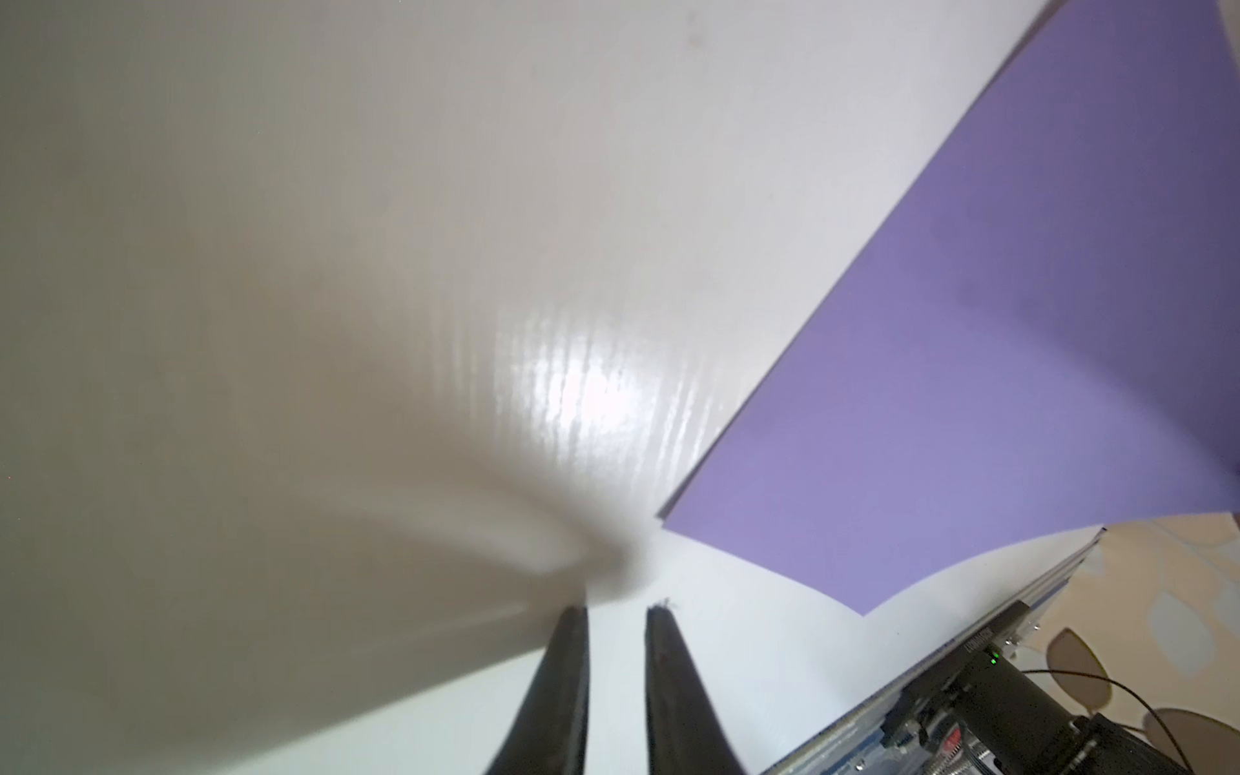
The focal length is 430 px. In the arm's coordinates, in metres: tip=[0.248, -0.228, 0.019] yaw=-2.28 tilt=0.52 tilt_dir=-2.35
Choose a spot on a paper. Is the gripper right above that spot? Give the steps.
Paper: at (1001, 394)
Going straight down, the gripper lands at: (599, 598)
Offset right in the picture: about 0.133 m
Offset up in the picture: about 0.023 m
Picture right, in the arm's axes = (cos(yaw), sin(yaw)) = (cos(-2.28), sin(-2.28)) = (-0.651, -0.759)
Picture up, in the arm's axes = (-sin(yaw), cos(yaw)) = (0.759, -0.651)
Move = offset right * picture right + offset up * picture up = 0.133 * (-0.651, -0.759) + 0.023 * (0.759, -0.651) = (-0.069, -0.116) m
Target = tip + move = (0.248, -0.228) + (-0.069, -0.116) = (0.179, -0.344) m
Distance to move = sqrt((-0.069)^2 + (-0.116)^2) = 0.135 m
Lined up (within 0.02 m)? 0.135 >= 0.02, so no
